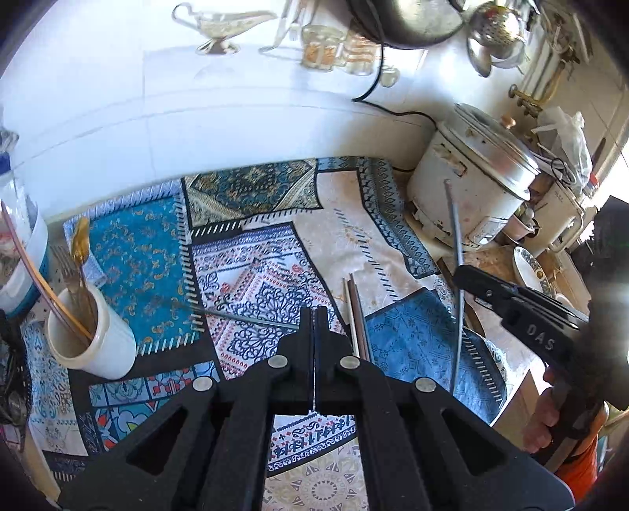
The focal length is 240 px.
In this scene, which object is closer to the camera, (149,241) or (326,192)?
(149,241)

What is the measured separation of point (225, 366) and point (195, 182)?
277 millimetres

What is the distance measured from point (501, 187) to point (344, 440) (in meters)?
0.461

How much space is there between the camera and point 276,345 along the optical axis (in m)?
0.279

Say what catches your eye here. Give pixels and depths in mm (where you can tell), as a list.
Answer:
- dark chopstick (251, 319): 290 mm
- white cup (98, 339)

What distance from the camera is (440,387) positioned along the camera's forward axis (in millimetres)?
62

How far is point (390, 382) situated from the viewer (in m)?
0.072

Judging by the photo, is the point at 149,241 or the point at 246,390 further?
the point at 149,241

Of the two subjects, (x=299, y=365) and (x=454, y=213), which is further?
(x=454, y=213)

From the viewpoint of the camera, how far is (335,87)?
0.321m

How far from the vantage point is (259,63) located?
0.247 meters

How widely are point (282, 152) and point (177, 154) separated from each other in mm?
179

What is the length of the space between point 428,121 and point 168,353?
0.642 metres

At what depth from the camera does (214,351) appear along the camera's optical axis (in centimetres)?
25.4

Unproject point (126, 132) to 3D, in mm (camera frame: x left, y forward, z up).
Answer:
(264, 229, 170)

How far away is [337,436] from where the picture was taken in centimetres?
22.4

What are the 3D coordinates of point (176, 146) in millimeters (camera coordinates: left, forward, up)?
(207, 292, 160)

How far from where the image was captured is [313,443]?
0.699 feet
